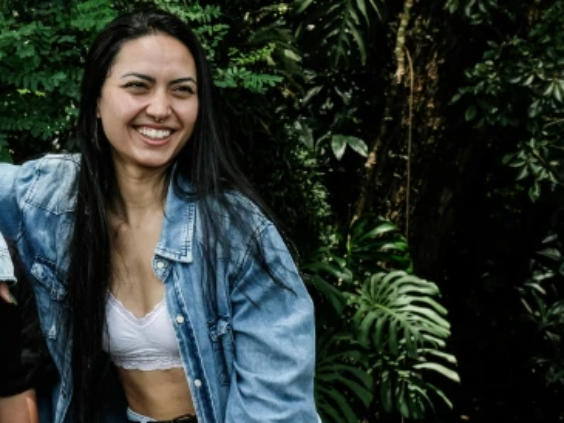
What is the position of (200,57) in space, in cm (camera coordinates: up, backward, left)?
(30, -245, 16)

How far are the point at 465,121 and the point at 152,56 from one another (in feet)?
10.8

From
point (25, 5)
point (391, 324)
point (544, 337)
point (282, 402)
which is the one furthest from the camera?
point (544, 337)

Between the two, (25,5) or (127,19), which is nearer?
(127,19)

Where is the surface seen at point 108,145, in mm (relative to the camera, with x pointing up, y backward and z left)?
(132, -2490, 347)

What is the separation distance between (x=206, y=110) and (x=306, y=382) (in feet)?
1.86

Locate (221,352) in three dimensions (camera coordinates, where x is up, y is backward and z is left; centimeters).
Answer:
(-27, -234, 11)

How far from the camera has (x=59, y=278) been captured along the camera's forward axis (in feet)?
7.90

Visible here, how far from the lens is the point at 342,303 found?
489 cm

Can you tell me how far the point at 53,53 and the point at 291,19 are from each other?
200cm

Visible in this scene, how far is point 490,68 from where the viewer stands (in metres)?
4.87

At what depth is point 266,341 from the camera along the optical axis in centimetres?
228

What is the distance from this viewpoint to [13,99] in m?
3.54

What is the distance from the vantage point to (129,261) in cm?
241

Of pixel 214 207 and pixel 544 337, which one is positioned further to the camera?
pixel 544 337

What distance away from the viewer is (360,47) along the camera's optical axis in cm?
499

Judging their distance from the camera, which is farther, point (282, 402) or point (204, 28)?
point (204, 28)

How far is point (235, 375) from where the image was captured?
2.31m

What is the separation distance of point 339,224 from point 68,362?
3.56m

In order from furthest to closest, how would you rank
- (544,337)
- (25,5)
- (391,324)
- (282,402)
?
(544,337), (391,324), (25,5), (282,402)

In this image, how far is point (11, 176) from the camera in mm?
2547

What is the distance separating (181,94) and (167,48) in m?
0.09

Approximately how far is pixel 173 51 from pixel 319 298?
107 inches
